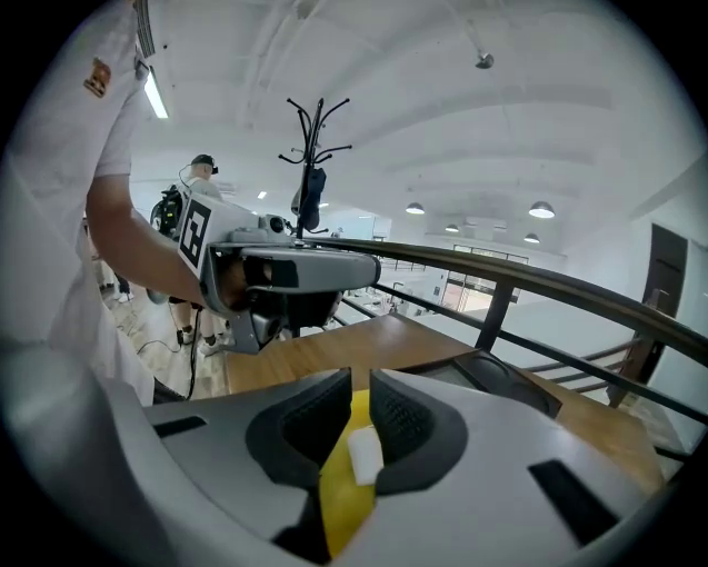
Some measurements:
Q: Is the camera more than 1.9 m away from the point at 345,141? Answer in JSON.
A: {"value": true}
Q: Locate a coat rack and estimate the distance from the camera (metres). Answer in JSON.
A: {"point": [311, 165], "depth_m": 0.84}
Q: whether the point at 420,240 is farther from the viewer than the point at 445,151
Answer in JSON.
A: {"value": true}
